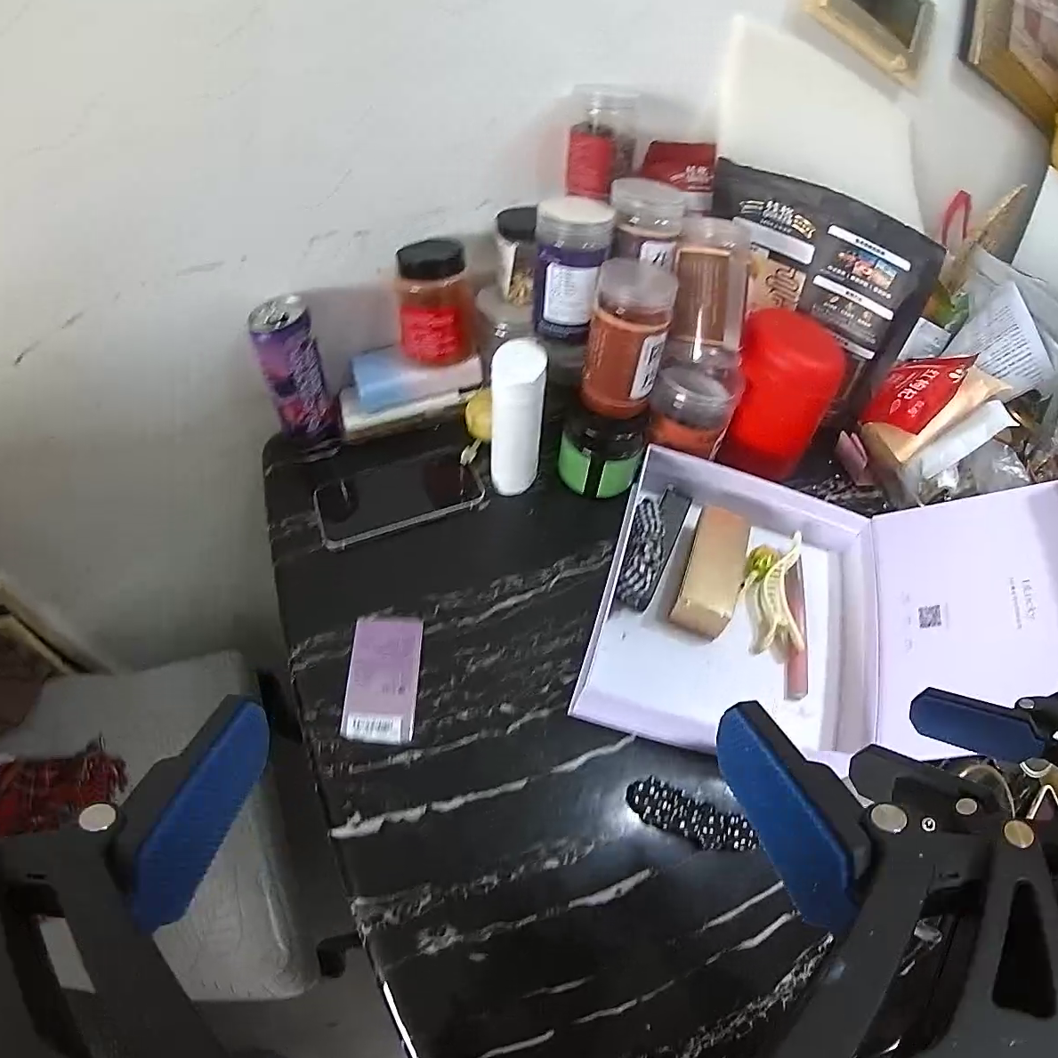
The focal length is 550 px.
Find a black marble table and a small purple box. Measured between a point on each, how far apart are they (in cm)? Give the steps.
Black marble table: at (489, 918), depth ≈ 28.9 cm
Small purple box: at (385, 678), depth ≈ 36.8 cm
Gap in the image plane ≈ 16.2 cm
Depth gap = 36.8 - 28.9 = 7.9 cm
Straight-line distance = √(gap in the image plane² + depth gap²) = √(16.2² + 7.9²) = 18.0 cm
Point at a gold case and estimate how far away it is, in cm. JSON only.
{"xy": [706, 585], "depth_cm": 37.8}
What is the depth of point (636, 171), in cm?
40.3
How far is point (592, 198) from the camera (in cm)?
39.1
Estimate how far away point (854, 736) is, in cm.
31.7
